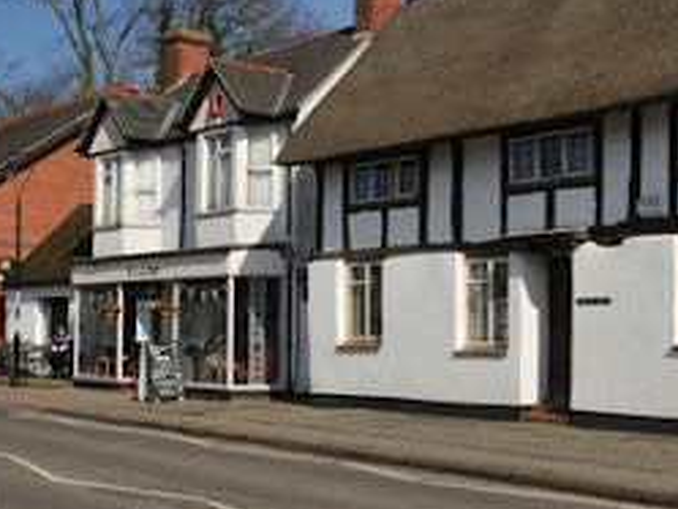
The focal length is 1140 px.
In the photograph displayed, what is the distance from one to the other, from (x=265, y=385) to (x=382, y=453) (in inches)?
429

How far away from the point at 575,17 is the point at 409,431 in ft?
27.0

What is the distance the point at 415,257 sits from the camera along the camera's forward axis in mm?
22779

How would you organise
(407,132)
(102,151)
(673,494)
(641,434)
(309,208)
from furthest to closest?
(102,151), (309,208), (407,132), (641,434), (673,494)

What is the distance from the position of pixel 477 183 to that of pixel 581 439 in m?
6.13

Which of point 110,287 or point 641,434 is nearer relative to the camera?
point 641,434

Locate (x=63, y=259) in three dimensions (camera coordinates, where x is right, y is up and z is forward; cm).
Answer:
(-849, -20, 3720)

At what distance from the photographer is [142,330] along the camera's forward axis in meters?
31.2

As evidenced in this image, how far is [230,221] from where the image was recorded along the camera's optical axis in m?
27.7

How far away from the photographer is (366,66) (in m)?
25.9

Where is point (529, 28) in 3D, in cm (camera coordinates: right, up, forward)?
(369, 437, 2200)

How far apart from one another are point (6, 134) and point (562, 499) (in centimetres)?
3846

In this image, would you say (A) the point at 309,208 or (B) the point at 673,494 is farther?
(A) the point at 309,208

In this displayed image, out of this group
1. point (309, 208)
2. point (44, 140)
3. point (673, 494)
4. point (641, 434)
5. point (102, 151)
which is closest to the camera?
point (673, 494)

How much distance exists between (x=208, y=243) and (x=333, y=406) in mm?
6254

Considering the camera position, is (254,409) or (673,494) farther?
(254,409)

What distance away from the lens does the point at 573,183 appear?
1999 cm

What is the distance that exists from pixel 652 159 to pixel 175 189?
14918 mm

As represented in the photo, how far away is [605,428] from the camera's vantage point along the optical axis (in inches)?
740

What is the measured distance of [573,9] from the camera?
2132 centimetres

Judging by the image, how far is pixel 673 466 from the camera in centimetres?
1437

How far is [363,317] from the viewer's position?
24430 mm

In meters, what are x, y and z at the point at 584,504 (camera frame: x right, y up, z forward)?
(2.70, -2.77, 12.29)
